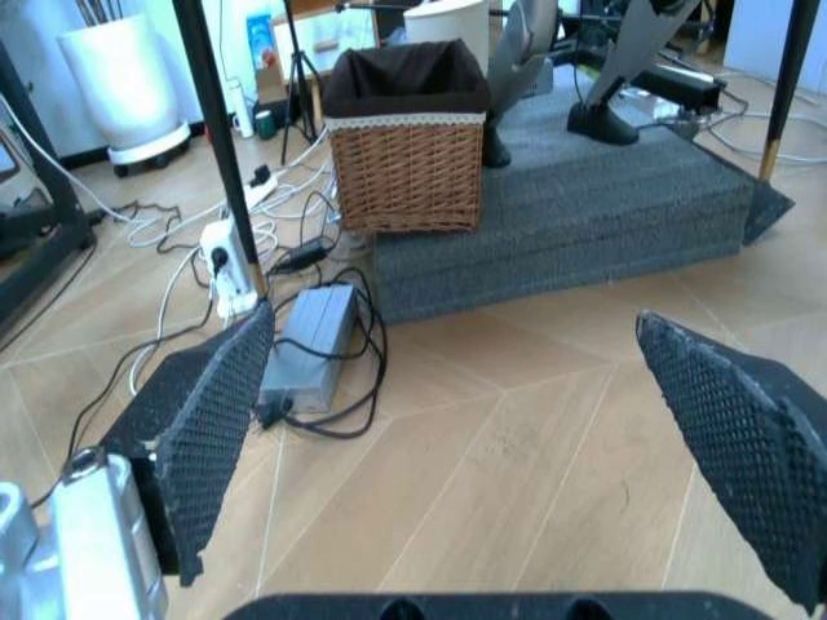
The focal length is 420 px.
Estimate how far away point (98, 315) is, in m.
1.177
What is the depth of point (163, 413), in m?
0.077
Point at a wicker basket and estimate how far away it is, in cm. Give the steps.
Location: (408, 177)
Endpoints: (337, 175), (480, 172)
Apparent size = √((480 - 337)² + (175 - 172)²) = 143 px
Real size ≈ 28.7 cm
Depth = focal length × real size / apparent size = 420 × 28.7 / 143 = 84.3 cm
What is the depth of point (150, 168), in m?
2.138
